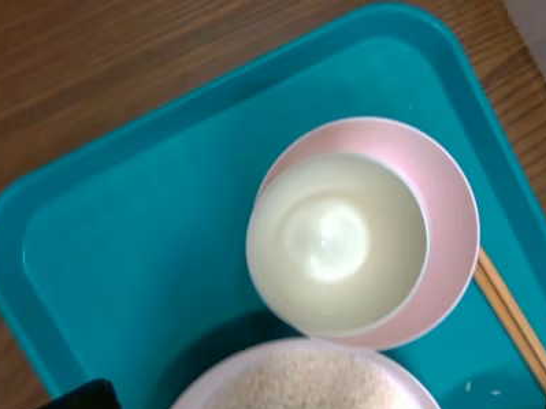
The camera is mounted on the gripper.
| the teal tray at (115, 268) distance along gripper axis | 15.8 centimeters |
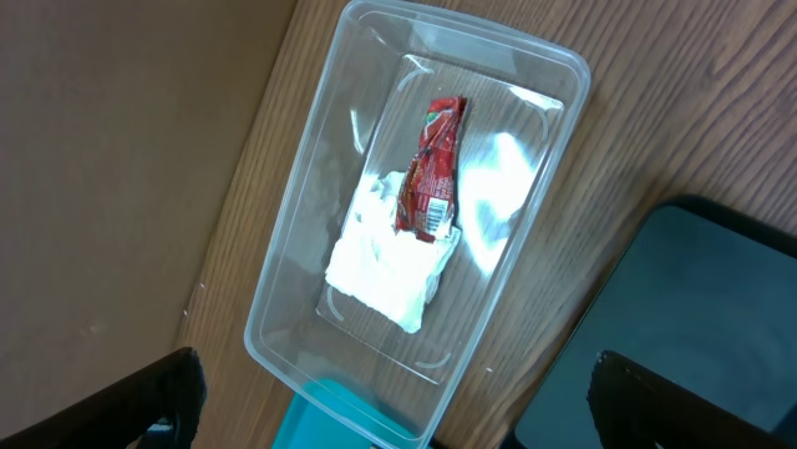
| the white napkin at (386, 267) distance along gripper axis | 26.5 centimeters |
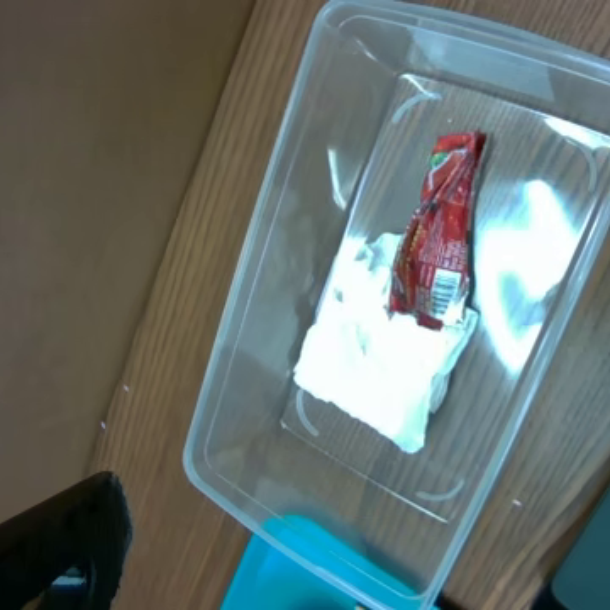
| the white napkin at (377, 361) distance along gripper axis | 27.7 centimeters |
